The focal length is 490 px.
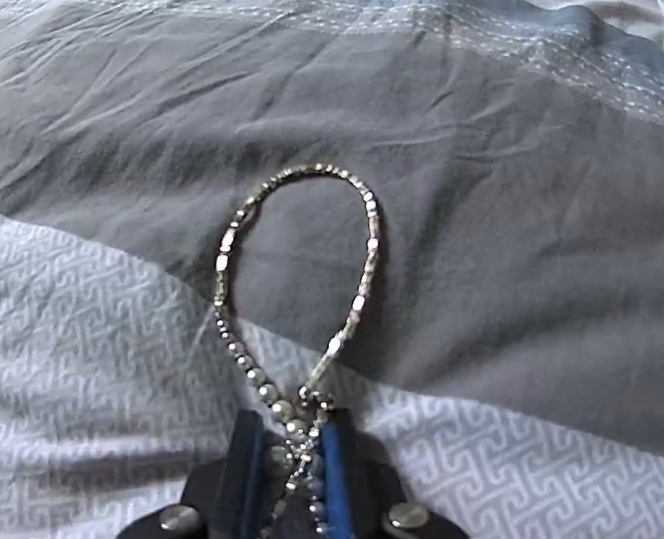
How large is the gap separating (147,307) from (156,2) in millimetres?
228

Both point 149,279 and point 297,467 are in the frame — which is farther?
point 149,279

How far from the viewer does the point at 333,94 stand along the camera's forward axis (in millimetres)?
178

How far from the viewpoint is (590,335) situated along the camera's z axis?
0.379 feet

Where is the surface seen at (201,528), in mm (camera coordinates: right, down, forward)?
(-22, 45, 73)

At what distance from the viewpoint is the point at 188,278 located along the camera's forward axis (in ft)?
0.422

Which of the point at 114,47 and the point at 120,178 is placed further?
the point at 114,47

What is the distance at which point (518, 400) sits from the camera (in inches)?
4.17

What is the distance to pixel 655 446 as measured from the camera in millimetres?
96

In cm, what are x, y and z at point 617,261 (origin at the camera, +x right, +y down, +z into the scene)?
(8.8, -0.4, 13.1)

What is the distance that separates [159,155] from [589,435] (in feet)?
0.518

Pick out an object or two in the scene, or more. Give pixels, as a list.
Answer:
- silver beaded chain (300, 272)

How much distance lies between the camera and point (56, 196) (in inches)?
5.95

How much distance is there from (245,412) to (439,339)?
0.163 feet

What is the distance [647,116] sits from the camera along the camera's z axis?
0.182 meters

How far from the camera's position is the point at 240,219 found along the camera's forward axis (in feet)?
0.464

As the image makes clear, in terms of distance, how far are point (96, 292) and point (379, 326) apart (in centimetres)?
7.9

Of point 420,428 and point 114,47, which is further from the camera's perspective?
point 114,47
